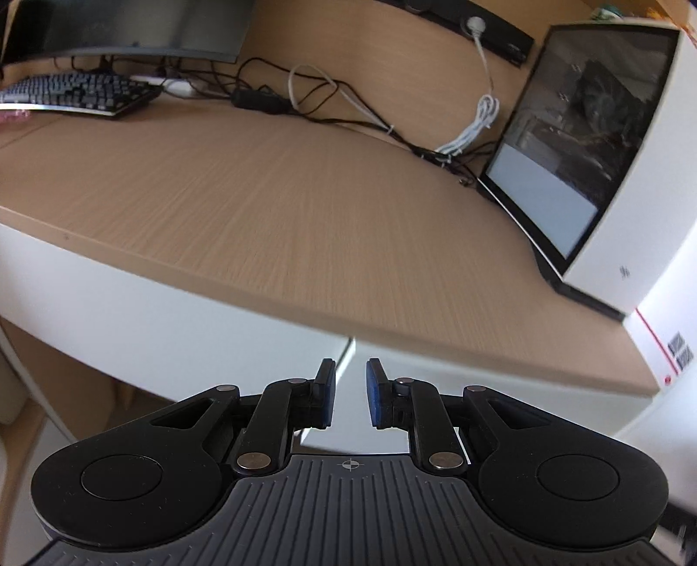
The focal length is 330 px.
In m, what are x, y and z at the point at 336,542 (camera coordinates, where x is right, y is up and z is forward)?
(-0.002, -0.040, 0.039)

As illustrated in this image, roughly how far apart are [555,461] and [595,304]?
1.320ft

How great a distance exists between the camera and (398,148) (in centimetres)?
54.0

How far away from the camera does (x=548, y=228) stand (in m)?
0.36

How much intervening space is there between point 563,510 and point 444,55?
0.59 meters

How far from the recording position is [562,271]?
323mm

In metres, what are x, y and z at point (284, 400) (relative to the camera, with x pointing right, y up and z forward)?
(-0.018, -0.032, 0.087)

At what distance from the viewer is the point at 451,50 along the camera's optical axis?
16.74 inches

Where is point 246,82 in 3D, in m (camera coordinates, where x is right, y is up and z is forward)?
(-0.177, 0.349, 0.465)

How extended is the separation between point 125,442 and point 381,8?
0.60 m

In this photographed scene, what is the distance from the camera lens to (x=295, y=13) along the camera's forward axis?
393mm

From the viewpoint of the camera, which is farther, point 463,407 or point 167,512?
point 463,407

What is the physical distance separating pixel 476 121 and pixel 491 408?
543 millimetres

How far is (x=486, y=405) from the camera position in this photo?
0.08 meters

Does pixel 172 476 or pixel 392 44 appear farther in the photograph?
pixel 392 44

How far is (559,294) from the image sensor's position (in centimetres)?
34.0

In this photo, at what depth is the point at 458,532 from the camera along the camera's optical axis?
1.56 inches

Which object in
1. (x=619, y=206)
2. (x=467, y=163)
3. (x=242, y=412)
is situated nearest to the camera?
(x=242, y=412)

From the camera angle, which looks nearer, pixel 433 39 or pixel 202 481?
pixel 202 481

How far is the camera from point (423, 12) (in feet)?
1.23

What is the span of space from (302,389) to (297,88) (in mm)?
529

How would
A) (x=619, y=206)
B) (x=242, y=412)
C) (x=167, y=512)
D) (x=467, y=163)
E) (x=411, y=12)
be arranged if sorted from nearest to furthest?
(x=167, y=512)
(x=242, y=412)
(x=619, y=206)
(x=411, y=12)
(x=467, y=163)

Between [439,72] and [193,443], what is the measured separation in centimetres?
58.8
